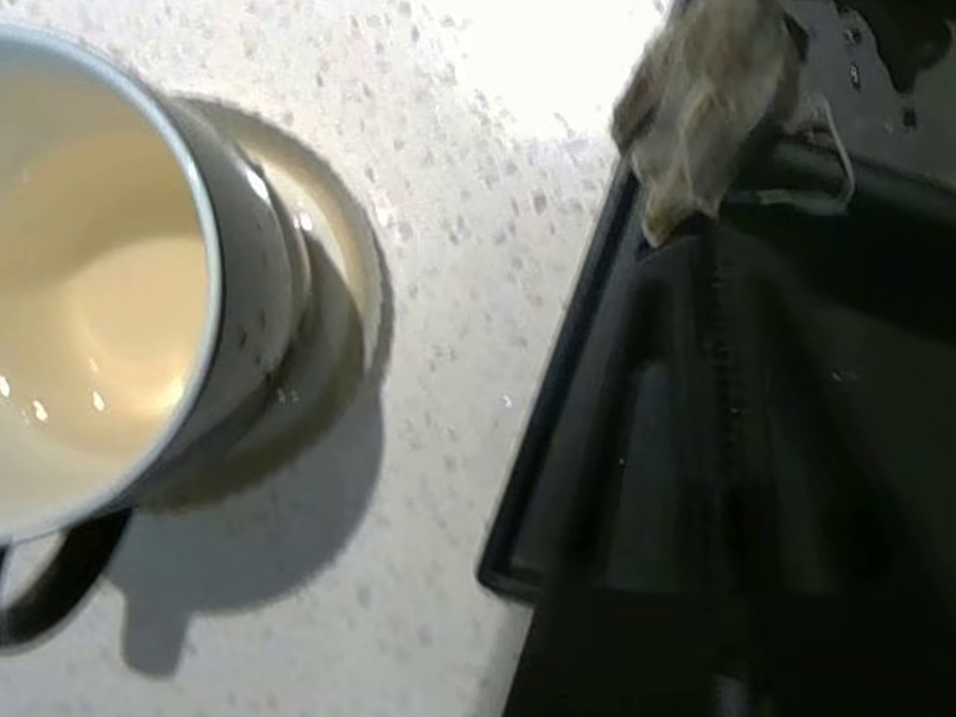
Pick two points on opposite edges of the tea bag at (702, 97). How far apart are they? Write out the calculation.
Physical size ~ 3.9 cm
Opposite edges: (612, 131), (800, 61)
Size in the image = sqrt((800 - 612)**2 + (131 - 61)**2) = 201 px
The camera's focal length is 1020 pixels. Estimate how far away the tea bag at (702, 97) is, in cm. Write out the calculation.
Distance from the camera = focal length * physical size / size in the image = 1020 * 3.9 / 201 = 19.8 cm
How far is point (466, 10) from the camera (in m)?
0.27
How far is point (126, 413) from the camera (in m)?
0.25
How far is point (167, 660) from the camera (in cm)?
26.7
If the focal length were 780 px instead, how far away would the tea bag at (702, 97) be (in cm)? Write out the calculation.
Distance from the camera = focal length * physical size / size in the image = 780 * 3.9 / 201 = 15.1 cm
